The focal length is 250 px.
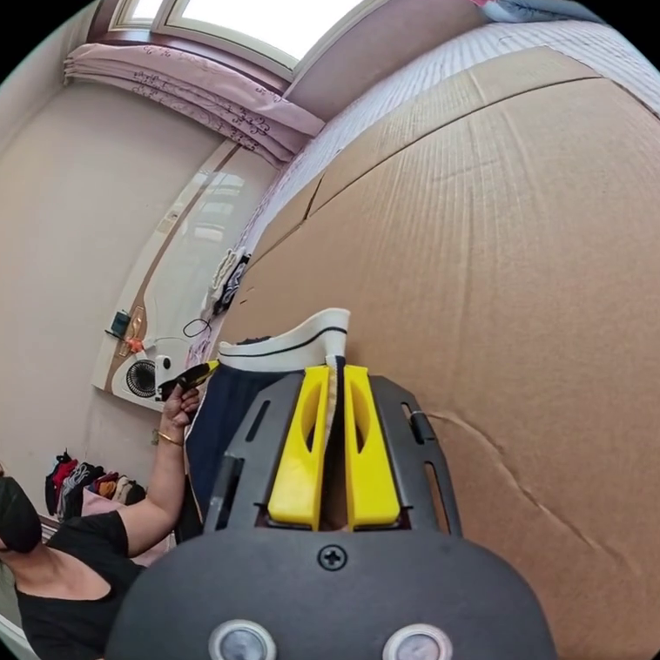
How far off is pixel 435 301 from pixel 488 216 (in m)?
0.088

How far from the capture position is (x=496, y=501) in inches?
3.34

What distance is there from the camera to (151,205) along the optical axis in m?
1.466

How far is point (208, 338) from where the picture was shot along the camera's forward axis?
4.054 ft

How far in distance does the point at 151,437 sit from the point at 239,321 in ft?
4.507

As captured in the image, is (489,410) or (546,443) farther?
(489,410)

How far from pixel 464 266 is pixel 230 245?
1.808 meters

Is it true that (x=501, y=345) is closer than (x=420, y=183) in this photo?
Yes

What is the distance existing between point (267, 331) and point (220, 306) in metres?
0.788

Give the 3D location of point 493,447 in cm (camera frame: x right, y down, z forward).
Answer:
(8.7, 5.9, 10.2)

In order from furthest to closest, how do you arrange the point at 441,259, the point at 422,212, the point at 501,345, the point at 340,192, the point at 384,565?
the point at 340,192
the point at 422,212
the point at 441,259
the point at 501,345
the point at 384,565

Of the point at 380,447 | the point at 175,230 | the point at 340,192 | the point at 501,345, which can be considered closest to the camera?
the point at 380,447

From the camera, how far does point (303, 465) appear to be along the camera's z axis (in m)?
0.067

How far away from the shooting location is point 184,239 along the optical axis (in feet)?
5.012

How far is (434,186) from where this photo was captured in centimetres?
24.6

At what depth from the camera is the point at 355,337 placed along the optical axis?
0.248 meters

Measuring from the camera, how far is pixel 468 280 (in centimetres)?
16.3

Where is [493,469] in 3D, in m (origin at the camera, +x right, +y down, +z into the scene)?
(0.086, 0.069, 0.096)

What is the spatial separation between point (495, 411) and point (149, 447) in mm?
1987

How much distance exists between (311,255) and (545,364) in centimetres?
42.9

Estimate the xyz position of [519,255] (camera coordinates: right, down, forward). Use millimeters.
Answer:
(127, -55, 134)

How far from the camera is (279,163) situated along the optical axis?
1.886 metres

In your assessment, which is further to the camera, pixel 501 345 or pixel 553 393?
pixel 501 345
